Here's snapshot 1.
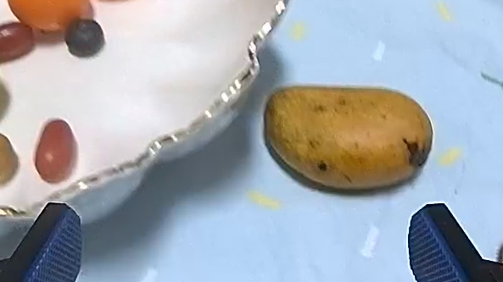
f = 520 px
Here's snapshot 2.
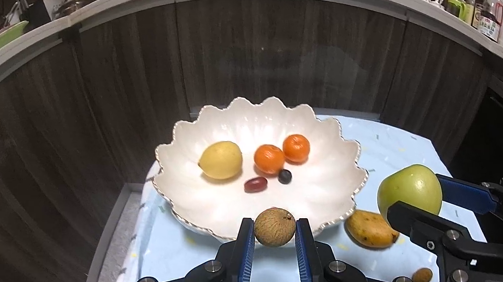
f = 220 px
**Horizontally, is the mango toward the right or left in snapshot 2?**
Right

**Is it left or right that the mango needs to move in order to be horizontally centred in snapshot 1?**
Left

